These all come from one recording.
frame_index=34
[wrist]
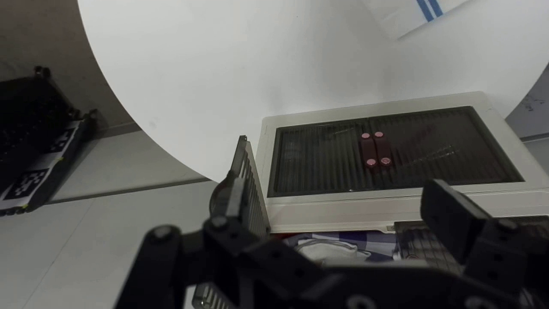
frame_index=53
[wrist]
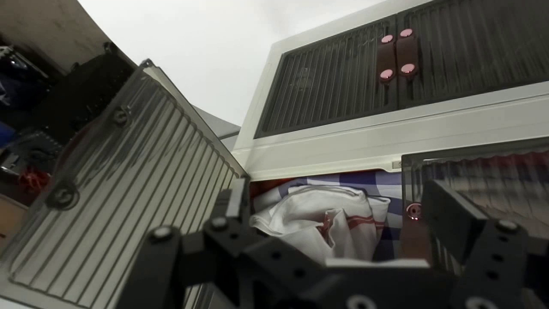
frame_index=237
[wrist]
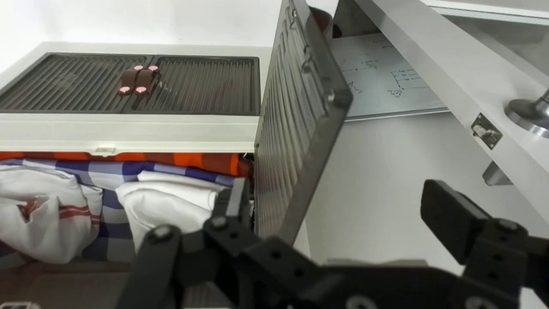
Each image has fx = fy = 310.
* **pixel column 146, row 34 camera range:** 624 millimetres.
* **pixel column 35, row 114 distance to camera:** 422 millimetres.
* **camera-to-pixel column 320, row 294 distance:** 76 millimetres.
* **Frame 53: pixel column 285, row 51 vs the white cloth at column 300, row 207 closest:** The white cloth at column 300, row 207.
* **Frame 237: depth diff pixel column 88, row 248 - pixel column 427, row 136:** -406 millimetres.
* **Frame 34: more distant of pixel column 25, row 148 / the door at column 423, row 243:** Pixel column 25, row 148.
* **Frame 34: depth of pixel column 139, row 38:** 673 millimetres.
